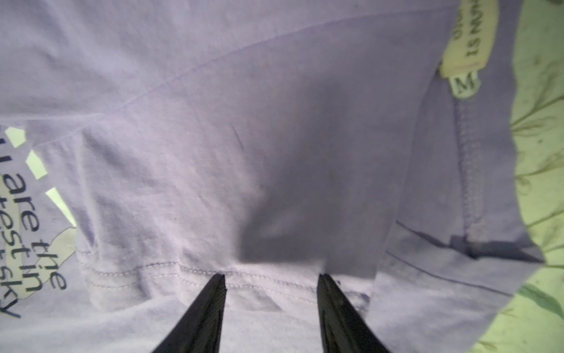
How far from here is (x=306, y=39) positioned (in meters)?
0.081

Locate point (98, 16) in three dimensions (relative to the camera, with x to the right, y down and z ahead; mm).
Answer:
(-72, -61, 82)

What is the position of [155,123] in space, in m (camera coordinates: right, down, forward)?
(-0.054, -0.021, 0.091)

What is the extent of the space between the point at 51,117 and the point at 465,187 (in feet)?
0.630

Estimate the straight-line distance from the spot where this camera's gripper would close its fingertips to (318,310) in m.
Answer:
0.026

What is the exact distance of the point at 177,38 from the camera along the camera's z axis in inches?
3.28

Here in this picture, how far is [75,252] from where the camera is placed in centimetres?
12.0

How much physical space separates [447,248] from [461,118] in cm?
5.8

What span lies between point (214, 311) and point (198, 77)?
9.1cm

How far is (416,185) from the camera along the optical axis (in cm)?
9.1

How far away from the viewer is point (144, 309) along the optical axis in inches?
5.05

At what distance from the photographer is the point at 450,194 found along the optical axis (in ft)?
0.296

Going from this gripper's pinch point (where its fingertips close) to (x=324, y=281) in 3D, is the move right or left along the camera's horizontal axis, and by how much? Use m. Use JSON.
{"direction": "right", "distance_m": 0.024}

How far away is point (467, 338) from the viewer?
0.108 metres

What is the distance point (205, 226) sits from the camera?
0.104 metres

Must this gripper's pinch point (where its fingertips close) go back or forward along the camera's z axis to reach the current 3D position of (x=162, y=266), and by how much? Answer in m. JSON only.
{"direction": "forward", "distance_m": 0.018}

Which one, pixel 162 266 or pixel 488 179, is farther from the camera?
pixel 162 266

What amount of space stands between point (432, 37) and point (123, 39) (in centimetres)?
12.5

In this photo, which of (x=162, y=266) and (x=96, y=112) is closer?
(x=96, y=112)

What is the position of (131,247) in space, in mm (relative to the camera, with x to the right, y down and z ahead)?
(-77, 39, 109)

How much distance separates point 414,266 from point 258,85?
114mm

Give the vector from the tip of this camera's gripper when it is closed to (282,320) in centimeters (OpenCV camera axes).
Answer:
(0.7, 3.3, 2.5)

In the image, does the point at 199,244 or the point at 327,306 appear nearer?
the point at 327,306

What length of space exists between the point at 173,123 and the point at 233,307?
4.01 inches

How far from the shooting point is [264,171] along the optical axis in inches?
3.75
